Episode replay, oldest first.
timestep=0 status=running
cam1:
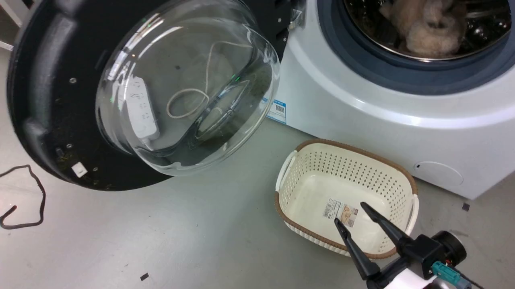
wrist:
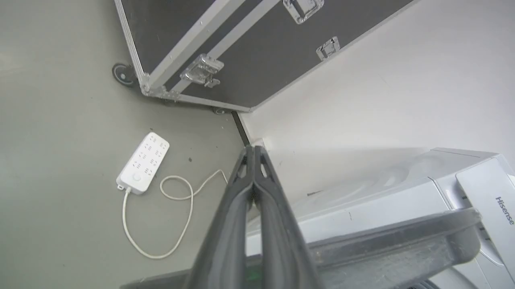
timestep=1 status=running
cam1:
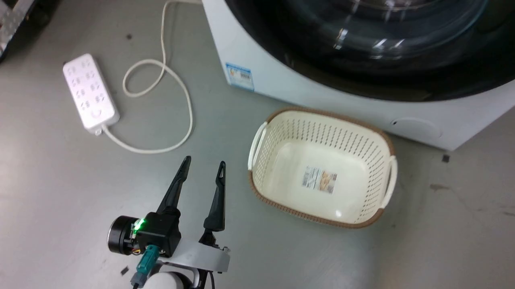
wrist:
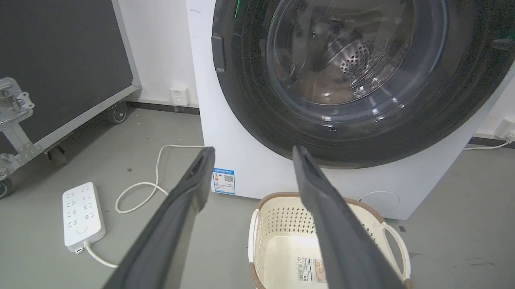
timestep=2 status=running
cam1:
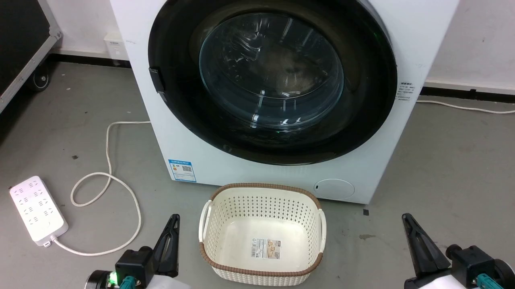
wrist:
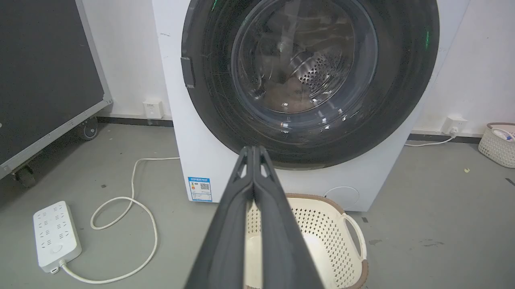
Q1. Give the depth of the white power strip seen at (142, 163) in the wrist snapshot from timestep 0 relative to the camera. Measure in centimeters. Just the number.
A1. 69.3

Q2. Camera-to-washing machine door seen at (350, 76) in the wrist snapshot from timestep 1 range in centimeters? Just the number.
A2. 41.3

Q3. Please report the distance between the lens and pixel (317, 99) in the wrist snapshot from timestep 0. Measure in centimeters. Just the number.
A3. 115.7

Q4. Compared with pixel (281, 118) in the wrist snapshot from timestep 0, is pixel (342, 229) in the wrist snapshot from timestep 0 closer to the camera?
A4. yes

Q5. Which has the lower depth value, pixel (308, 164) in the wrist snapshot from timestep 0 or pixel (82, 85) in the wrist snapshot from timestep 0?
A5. pixel (82, 85) in the wrist snapshot from timestep 0

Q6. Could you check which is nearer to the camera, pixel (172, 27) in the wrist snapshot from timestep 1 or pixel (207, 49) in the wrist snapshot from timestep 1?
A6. pixel (207, 49) in the wrist snapshot from timestep 1

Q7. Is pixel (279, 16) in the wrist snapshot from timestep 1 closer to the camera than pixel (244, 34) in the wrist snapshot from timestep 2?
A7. yes

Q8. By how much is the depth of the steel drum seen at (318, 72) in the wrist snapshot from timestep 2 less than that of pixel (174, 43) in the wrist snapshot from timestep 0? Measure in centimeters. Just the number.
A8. 21.7

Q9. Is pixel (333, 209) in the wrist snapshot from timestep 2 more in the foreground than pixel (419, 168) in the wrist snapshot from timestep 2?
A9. yes

